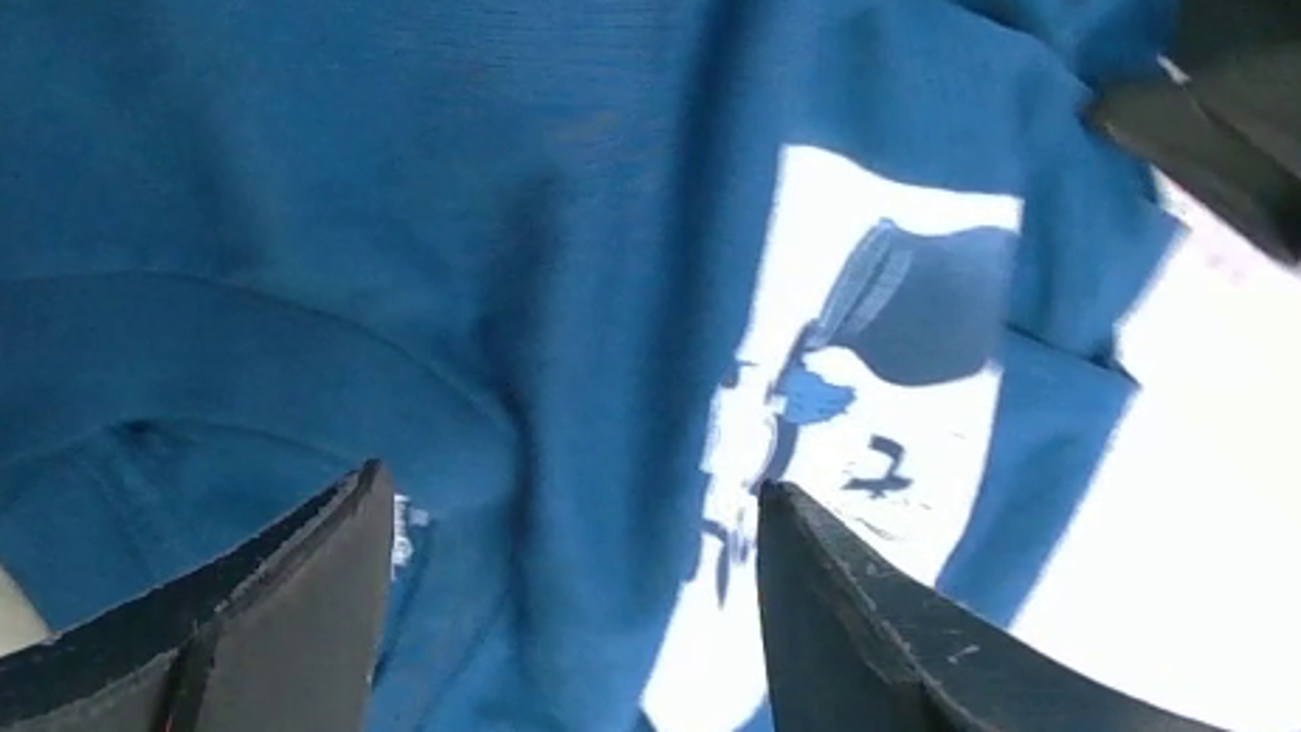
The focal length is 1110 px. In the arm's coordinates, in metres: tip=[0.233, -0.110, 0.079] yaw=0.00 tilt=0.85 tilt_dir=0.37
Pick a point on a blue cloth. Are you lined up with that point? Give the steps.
Blue cloth: pixel (415, 35)
Spot straight below the gripper: (318, 330)
Offset right in the image ≈ 0.026 m
Offset up in the image ≈ 0.043 m
Image right, in the arm's axes = (cos(yaw), sin(yaw)) = (cos(0.00), sin(0.00)) = (1.000, 0.000)
Image up, in the arm's axes = (-sin(yaw), cos(yaw)) = (0.000, 1.000)
Move = offset right × image right + offset up × image up = 0.026 × (1.000, 0.000) + 0.043 × (0.000, 1.000) = (0.026, 0.043) m
Target = tip + move = (0.233, -0.110) + (0.026, 0.043) = (0.259, -0.067) m
Length of the move = √(0.026² + 0.043²) = 0.050 m
Lined up (within 0.02 m)? 0.050 ≥ 0.02, so no
